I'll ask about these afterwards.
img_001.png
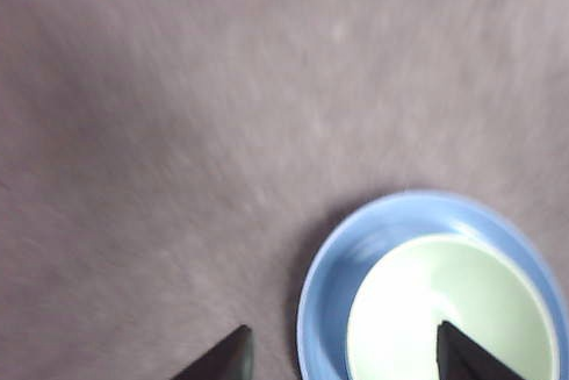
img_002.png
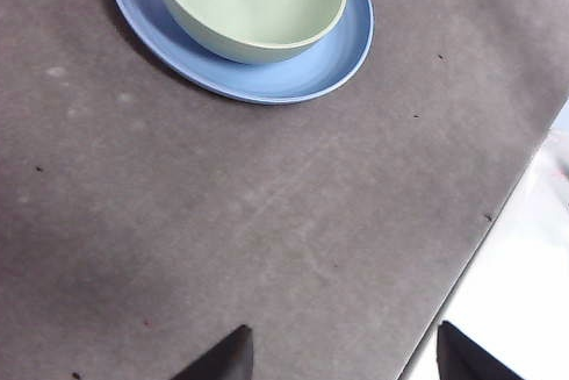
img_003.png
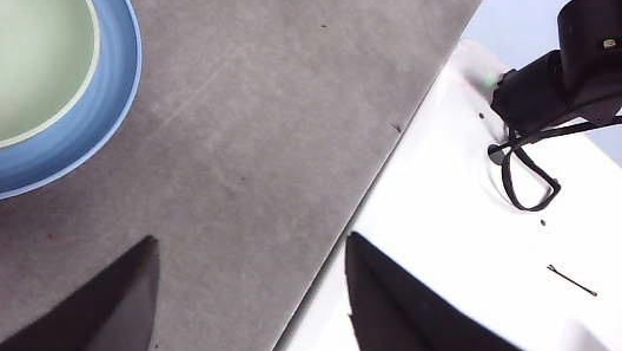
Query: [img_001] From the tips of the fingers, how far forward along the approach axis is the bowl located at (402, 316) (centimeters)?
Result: 21.9
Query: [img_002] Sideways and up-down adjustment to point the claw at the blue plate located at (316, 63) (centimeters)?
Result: left 2.5 / up 3.5
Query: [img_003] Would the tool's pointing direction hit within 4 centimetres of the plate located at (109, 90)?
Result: no
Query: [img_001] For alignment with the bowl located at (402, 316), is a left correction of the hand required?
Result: no
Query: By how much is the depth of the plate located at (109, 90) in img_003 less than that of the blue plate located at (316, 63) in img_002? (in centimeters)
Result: 11.3
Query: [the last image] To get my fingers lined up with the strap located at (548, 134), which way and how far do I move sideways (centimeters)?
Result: right 24.9
